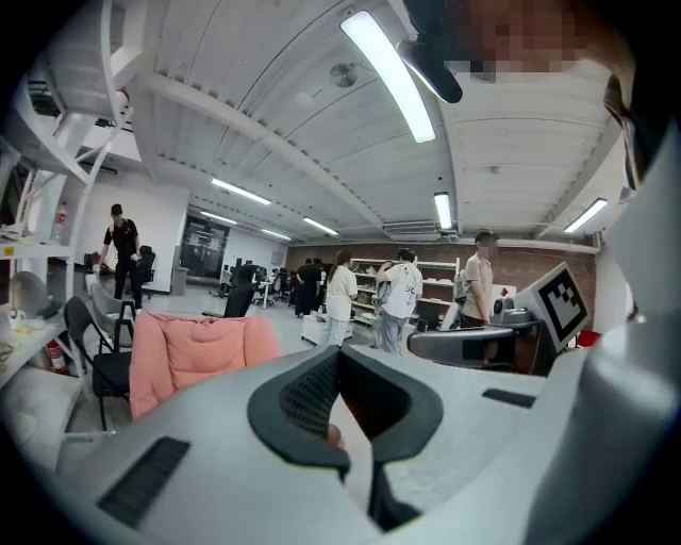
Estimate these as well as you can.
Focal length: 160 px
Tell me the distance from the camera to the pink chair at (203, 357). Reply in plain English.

Looks like 0.51 m.

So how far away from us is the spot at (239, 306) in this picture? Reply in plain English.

Approximately 1.00 m.

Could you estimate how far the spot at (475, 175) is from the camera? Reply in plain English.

1.69 m or so.

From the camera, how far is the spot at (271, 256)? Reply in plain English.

The camera is 5.23 m from the spot at (271, 256).

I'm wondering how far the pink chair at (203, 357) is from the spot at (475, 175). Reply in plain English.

3.28 m

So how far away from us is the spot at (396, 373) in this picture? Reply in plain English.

0.07 m, roughly.

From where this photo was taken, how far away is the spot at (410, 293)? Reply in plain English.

Roughly 1.73 m.

